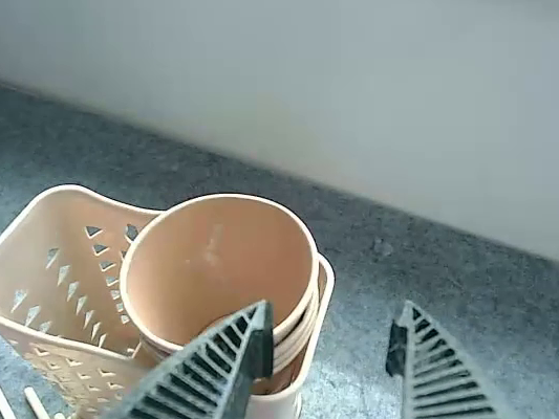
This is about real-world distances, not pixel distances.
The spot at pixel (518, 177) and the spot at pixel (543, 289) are 104 millimeters apart.
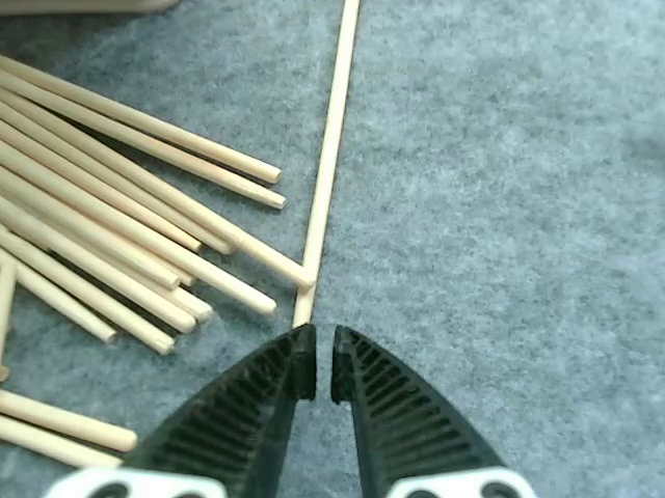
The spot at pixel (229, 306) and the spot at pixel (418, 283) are 62 millimeters apart.
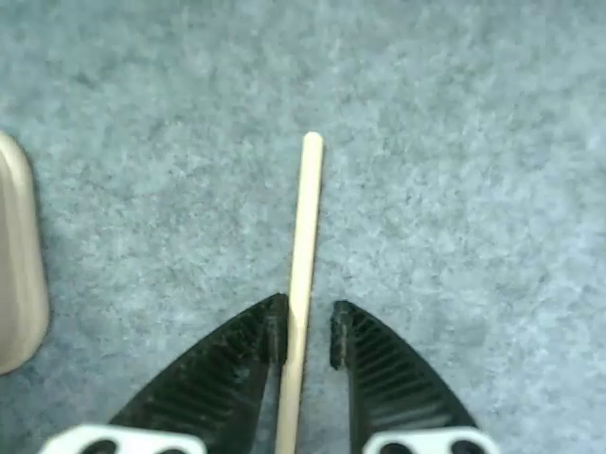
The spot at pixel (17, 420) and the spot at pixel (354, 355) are 104 millimeters apart.
